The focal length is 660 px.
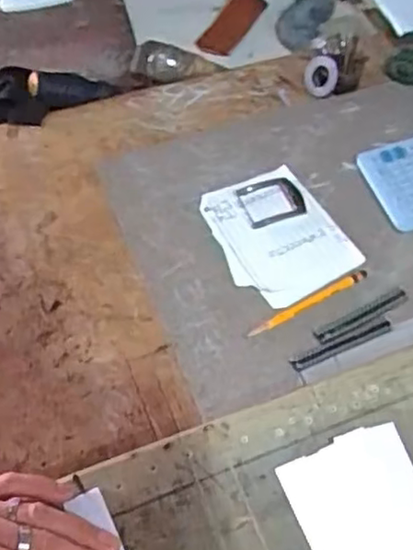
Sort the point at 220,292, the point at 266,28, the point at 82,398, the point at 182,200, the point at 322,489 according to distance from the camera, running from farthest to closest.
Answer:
the point at 266,28, the point at 182,200, the point at 220,292, the point at 82,398, the point at 322,489

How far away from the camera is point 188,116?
0.67 meters

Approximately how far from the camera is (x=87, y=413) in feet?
1.62

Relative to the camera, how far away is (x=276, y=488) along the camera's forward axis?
0.44 metres

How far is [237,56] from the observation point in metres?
0.76

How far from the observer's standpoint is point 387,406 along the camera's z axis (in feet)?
1.56

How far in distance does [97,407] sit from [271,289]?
0.17 meters

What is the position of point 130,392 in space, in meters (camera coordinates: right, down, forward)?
(-0.058, 0.090, 0.505)

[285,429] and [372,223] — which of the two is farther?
[372,223]

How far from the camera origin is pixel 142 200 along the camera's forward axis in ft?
2.00

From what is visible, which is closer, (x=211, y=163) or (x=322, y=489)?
(x=322, y=489)

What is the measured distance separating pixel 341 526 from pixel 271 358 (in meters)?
0.14

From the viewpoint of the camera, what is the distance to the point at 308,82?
68.8cm

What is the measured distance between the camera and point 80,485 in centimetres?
43.6

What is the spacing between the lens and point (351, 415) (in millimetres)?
473

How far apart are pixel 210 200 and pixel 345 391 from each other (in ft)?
0.73

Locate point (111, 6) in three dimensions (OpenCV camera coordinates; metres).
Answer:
(-0.105, -0.298, 0.769)

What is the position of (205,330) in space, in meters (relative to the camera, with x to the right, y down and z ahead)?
(-0.001, 0.045, 0.533)

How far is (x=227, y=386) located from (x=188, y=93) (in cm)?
33.1

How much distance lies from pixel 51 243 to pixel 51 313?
0.235 feet

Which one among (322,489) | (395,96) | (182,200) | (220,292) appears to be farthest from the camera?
(395,96)

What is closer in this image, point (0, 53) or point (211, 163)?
point (211, 163)

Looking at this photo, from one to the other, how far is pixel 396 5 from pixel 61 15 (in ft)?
1.22
